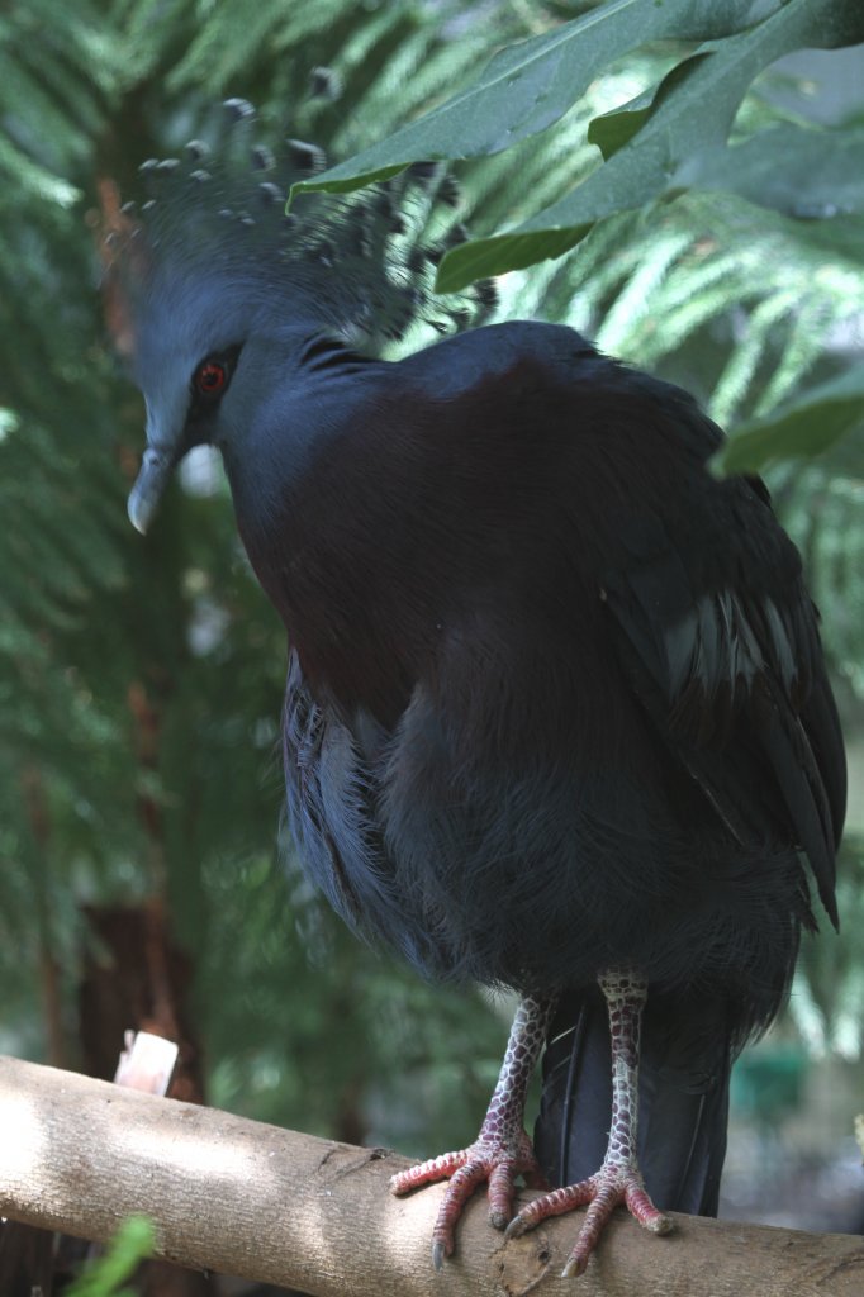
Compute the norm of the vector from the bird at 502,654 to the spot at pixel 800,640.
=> Around 18 centimeters
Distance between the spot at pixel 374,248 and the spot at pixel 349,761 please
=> Around 24 centimeters
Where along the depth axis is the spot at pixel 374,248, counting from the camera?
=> Around 108 centimeters
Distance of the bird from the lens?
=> Around 99 centimeters
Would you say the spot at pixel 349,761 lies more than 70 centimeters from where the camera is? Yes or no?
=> Yes
